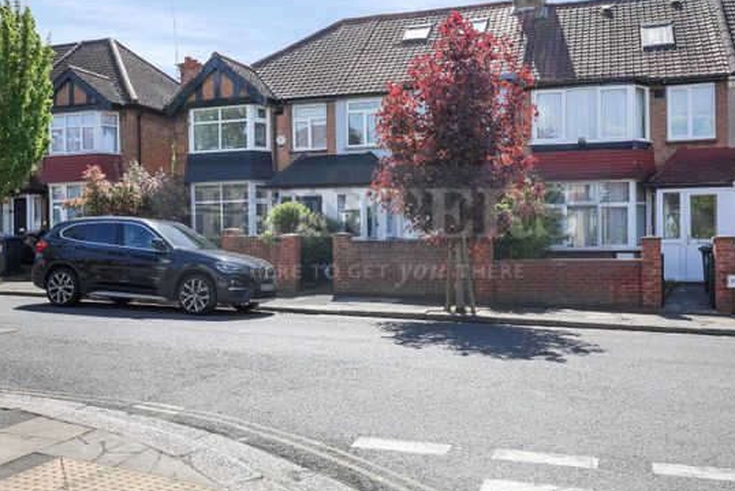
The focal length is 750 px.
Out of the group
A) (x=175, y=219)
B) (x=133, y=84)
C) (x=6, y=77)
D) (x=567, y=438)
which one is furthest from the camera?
(x=133, y=84)

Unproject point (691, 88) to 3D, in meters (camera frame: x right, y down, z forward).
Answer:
(8.94, -4.33, 20.40)

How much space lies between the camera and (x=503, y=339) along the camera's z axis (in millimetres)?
11008

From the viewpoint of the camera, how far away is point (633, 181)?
20.2m

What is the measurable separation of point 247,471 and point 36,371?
4357 mm

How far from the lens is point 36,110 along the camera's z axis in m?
19.8

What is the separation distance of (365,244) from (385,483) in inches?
481

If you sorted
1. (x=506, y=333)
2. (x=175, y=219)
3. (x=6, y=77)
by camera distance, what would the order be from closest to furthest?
(x=506, y=333) → (x=6, y=77) → (x=175, y=219)

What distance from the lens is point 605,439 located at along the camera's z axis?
587cm

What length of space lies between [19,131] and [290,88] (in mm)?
8858

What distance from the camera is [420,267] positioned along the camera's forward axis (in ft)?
54.5

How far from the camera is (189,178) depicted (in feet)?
81.9

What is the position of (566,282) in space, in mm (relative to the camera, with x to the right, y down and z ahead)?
(4061, 753, 15235)

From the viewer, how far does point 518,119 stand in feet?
44.7

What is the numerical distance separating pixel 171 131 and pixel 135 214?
9368 millimetres

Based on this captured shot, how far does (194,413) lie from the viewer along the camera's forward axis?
22.0ft

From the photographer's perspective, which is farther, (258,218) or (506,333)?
(258,218)

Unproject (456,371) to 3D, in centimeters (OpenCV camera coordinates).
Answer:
(101, 142, 847)

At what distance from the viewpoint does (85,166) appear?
88.6 ft

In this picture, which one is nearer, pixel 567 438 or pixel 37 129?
pixel 567 438

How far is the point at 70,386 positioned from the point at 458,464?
4.44 m

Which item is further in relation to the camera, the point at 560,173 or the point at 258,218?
the point at 258,218

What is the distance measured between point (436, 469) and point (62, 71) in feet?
85.6
